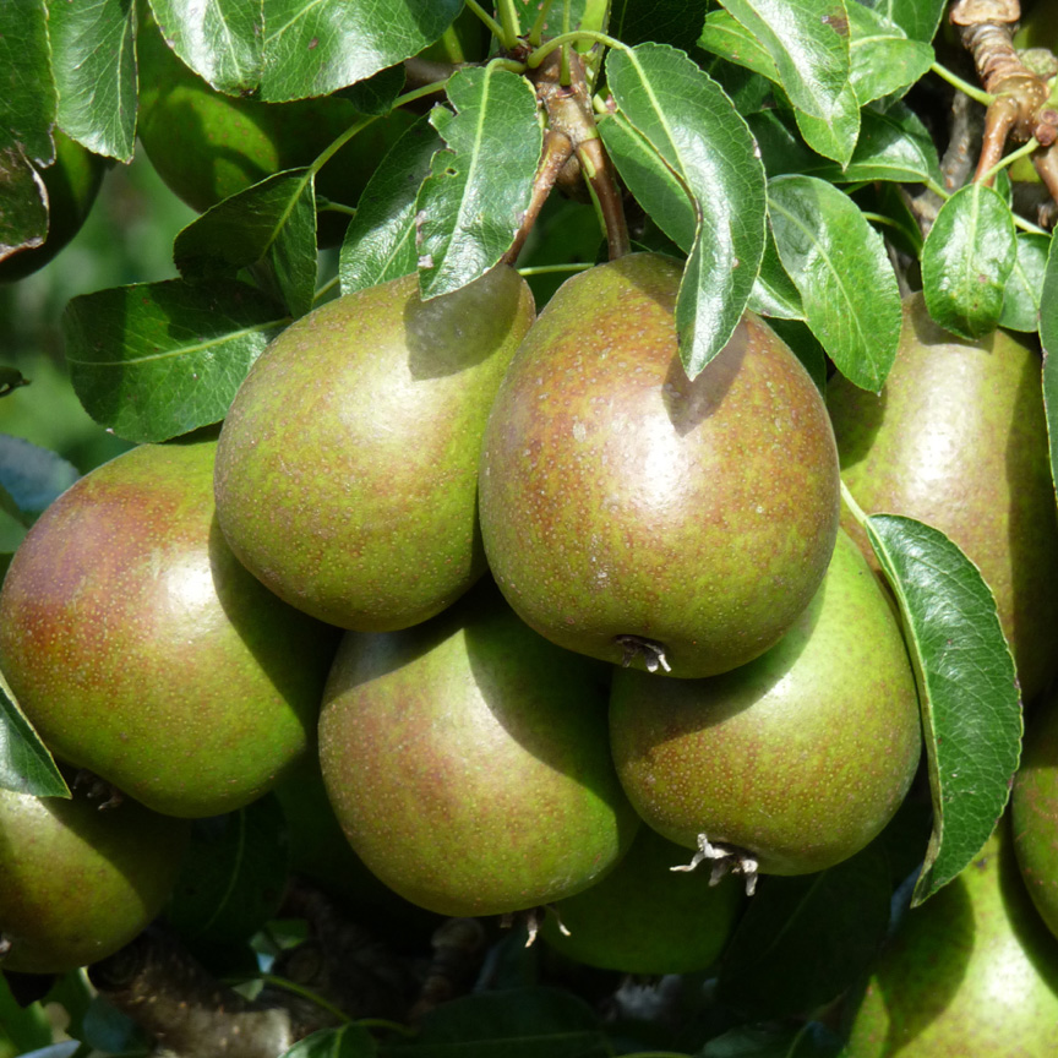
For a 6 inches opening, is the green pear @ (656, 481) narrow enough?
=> Yes
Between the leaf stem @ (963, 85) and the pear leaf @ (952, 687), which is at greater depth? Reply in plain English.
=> In terms of distance to the camera, between the leaf stem @ (963, 85) and the pear leaf @ (952, 687) the larger belongs to the leaf stem.
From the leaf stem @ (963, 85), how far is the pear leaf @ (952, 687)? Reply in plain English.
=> The vector from the leaf stem @ (963, 85) to the pear leaf @ (952, 687) has a length of 5.7 inches.
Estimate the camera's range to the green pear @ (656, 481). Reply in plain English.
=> The green pear @ (656, 481) is at a depth of 13.7 inches.
